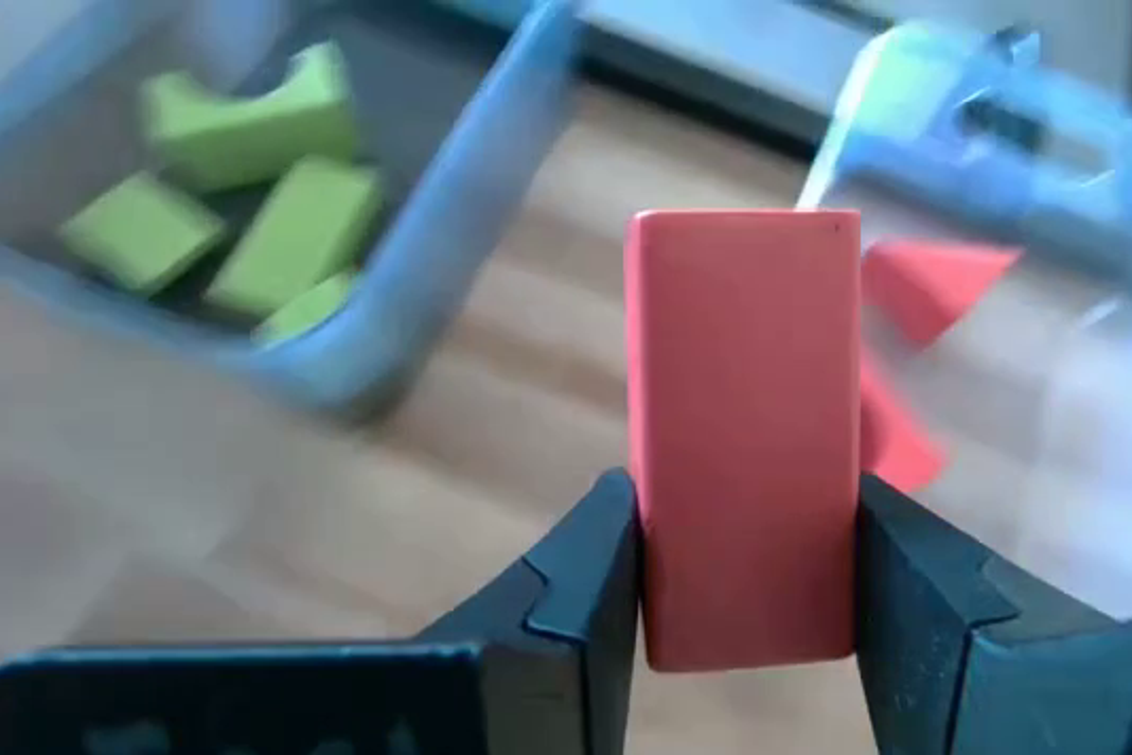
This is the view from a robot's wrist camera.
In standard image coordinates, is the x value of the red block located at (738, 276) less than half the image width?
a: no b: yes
a: no
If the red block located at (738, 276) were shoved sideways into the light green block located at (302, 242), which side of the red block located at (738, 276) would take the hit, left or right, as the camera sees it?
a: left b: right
a: left
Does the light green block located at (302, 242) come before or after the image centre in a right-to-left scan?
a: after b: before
a: after
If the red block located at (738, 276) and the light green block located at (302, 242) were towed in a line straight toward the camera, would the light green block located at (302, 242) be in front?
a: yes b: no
b: no
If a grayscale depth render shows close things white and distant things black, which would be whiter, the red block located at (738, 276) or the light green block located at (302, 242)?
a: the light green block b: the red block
b: the red block
